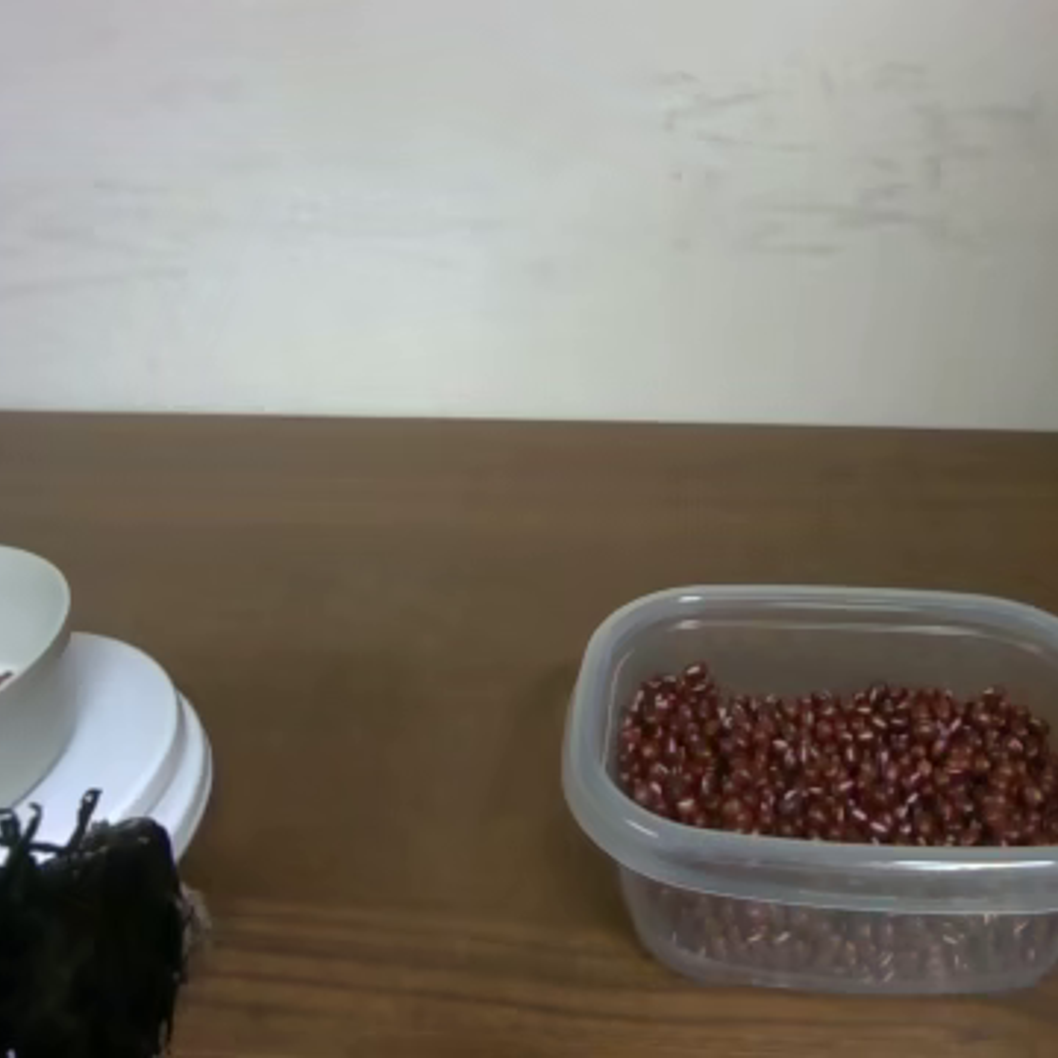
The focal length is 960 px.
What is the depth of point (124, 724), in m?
0.31
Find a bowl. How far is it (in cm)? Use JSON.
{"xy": [780, 912], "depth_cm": 23.7}
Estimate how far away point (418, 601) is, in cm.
44.3
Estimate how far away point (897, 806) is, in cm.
27.8
